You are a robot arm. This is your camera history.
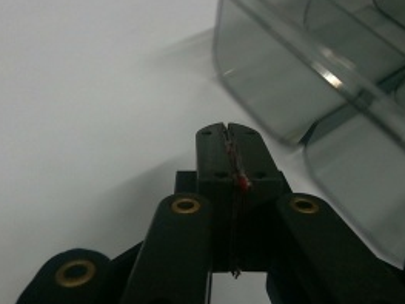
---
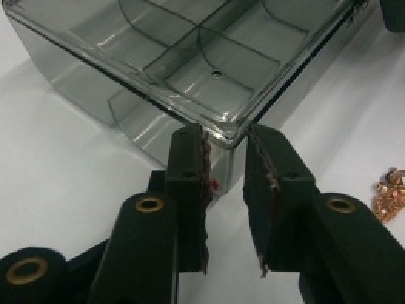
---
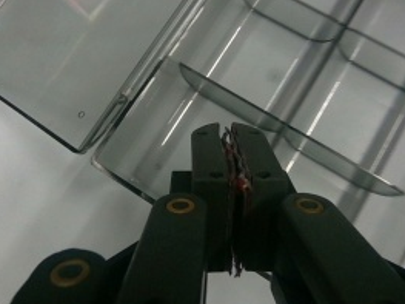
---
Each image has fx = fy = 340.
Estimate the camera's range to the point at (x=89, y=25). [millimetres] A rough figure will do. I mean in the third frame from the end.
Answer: 180
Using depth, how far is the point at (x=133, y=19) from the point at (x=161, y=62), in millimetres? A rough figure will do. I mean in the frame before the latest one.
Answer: 59
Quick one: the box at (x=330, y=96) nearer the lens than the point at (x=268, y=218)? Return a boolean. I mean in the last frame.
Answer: false
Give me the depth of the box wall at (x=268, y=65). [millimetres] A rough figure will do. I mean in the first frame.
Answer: 133
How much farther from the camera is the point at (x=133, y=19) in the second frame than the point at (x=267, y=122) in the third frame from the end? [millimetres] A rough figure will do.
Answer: 40
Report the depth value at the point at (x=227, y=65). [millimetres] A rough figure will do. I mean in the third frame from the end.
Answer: 160
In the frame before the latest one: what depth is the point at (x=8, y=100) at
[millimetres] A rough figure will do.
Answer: 175
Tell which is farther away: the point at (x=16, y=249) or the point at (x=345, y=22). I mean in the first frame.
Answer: point at (x=345, y=22)
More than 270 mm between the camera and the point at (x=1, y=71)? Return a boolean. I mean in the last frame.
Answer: false
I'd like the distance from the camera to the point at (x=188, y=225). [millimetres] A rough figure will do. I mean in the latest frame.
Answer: 66
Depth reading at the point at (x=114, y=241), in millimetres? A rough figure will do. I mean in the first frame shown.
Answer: 121
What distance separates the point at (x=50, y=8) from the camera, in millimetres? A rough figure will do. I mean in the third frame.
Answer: 199
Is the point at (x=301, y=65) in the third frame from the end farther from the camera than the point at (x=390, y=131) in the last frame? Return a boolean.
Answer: false
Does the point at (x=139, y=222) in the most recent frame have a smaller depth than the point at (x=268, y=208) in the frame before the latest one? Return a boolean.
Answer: false
